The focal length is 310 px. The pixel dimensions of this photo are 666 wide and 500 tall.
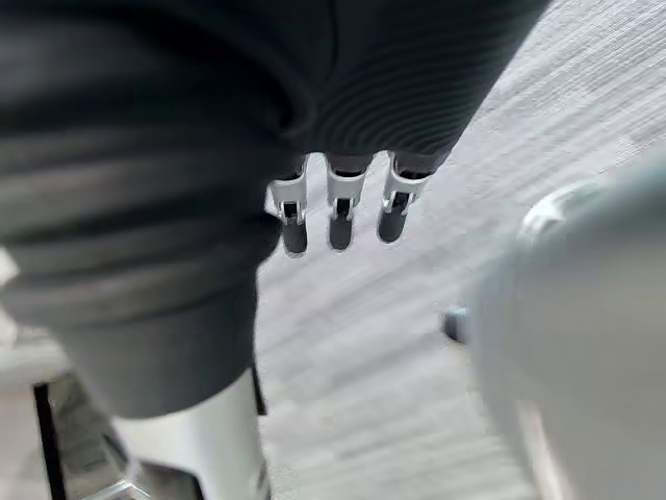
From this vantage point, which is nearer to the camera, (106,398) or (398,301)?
(106,398)

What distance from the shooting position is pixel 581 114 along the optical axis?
1.541 ft

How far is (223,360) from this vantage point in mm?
64

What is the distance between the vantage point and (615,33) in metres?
0.45

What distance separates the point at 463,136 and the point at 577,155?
168mm

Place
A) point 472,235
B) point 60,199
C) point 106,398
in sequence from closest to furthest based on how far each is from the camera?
point 60,199
point 106,398
point 472,235

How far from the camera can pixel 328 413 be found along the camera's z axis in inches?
25.63

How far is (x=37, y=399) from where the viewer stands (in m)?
0.96

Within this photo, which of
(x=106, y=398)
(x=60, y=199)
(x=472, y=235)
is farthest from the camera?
(x=472, y=235)

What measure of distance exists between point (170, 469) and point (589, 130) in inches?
24.89

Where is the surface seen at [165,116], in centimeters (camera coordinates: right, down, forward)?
(-1.9, -1.8, 3.9)

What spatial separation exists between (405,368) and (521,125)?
1.492 ft

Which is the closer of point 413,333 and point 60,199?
point 60,199

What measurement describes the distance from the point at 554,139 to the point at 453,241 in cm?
21.1

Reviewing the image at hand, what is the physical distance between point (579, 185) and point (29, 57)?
1.989ft

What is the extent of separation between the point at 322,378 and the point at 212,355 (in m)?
0.64

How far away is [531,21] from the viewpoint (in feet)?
0.18

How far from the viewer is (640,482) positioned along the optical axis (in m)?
0.19

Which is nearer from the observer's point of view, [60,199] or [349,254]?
[60,199]

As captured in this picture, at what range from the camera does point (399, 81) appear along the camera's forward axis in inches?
2.18

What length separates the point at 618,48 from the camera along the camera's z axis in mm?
450

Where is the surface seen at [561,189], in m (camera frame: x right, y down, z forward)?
(0.363, -0.111, 0.478)

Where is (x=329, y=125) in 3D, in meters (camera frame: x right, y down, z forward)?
(0.001, -0.028, 0.064)
